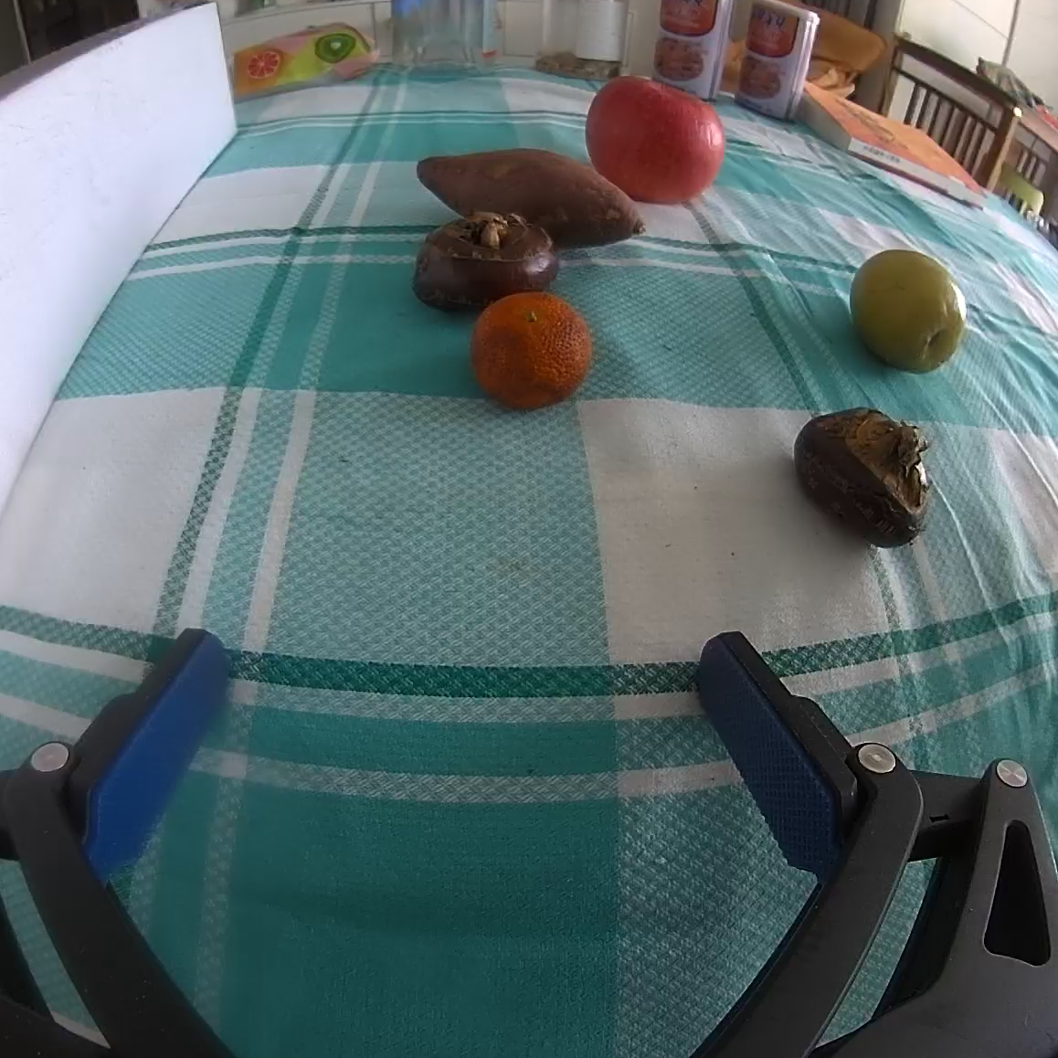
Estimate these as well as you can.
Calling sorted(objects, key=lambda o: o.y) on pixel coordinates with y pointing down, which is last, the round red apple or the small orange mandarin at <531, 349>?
the small orange mandarin

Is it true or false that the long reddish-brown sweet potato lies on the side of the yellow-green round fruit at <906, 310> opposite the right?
true

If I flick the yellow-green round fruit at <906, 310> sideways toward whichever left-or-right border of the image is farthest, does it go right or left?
left

